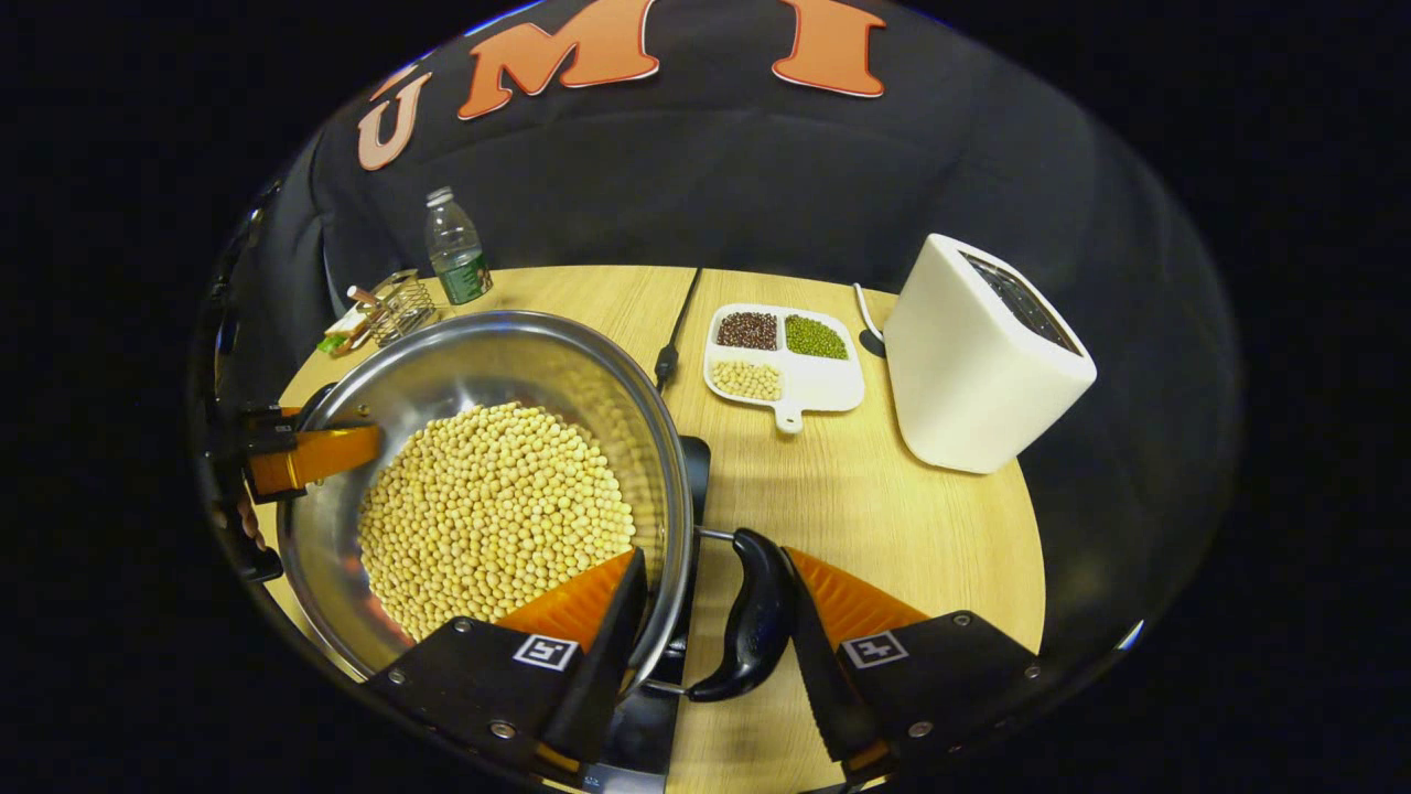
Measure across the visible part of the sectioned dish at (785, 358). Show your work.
Physical span: about 16.0 cm
Edges: (702, 361), (863, 378)
Span in the image = sqrt((863 - 702)^2 + (378 - 361)^2) = 162 px
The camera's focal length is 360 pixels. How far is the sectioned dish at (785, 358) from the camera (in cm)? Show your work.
Distance from the camera = focal length * physical span / span in the image = 360 * 16.0 / 162 = 35.6 cm
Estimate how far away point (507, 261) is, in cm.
55.9
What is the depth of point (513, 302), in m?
0.449
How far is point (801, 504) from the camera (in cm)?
25.0
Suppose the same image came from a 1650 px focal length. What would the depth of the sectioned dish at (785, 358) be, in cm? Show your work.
Distance from the camera = focal length * physical span / span in the image = 1650 * 16.0 / 162 = 163.0 cm
